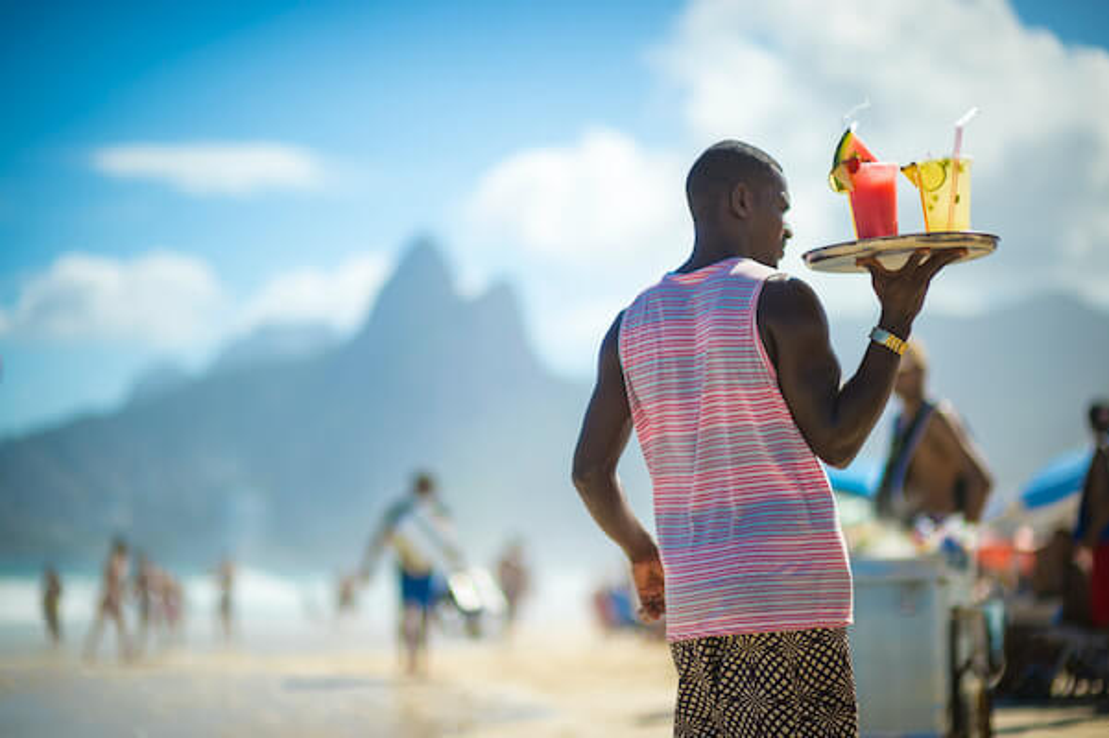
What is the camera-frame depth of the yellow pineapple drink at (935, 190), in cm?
268.4
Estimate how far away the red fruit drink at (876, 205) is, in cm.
269.1
